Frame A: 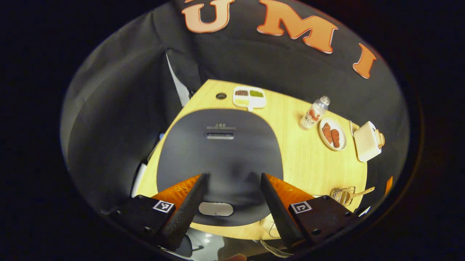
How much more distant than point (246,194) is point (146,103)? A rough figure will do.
approximately 0.47 metres
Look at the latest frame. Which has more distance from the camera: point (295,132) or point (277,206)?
point (295,132)
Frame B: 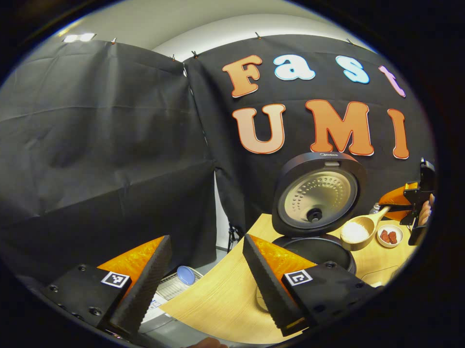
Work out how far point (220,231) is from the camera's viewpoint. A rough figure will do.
approximately 1.31 metres
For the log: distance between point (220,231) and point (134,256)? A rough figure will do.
approximately 1.33 metres
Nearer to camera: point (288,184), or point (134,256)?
point (134,256)
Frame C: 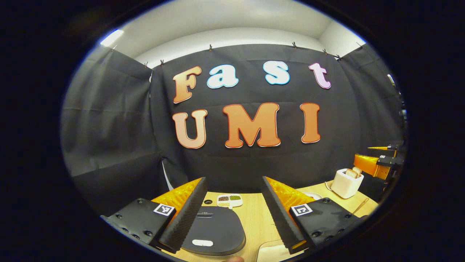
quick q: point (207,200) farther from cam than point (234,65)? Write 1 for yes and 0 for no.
0
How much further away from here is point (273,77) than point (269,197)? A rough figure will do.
approximately 0.59 metres
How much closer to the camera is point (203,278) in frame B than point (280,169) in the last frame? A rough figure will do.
0.26 metres
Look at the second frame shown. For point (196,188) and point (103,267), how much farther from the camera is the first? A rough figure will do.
approximately 0.88 metres
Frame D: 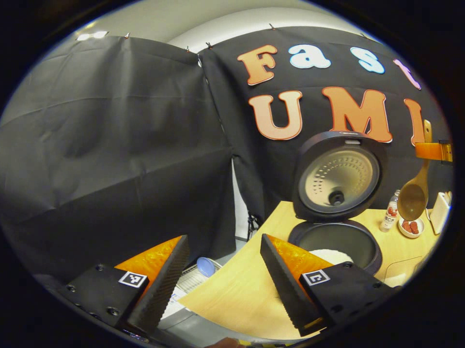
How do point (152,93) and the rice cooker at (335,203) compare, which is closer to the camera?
the rice cooker at (335,203)
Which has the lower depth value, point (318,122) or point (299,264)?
point (299,264)
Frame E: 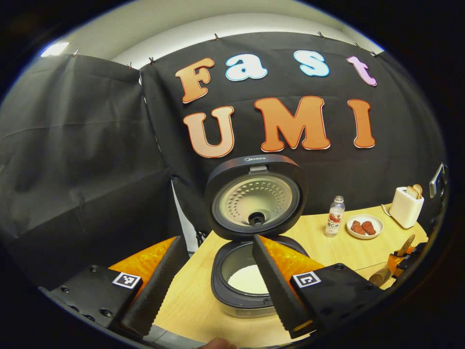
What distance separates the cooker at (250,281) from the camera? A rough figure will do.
approximately 0.33 metres
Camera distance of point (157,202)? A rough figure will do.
approximately 0.90 metres
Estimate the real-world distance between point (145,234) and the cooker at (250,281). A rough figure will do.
approximately 0.69 metres
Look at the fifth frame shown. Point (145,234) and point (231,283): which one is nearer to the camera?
point (231,283)
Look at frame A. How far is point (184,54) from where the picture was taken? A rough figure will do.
approximately 0.62 metres
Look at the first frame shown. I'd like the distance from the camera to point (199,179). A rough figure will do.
approximately 0.14 metres
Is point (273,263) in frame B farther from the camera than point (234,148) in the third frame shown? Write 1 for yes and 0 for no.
0
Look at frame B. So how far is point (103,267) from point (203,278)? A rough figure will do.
approximately 0.51 metres
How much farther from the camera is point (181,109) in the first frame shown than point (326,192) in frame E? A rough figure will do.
0.48 metres
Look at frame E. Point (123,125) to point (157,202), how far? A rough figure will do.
approximately 0.60 metres
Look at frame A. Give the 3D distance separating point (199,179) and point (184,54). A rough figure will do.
approximately 0.92 metres
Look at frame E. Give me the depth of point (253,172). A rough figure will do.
approximately 0.28 metres
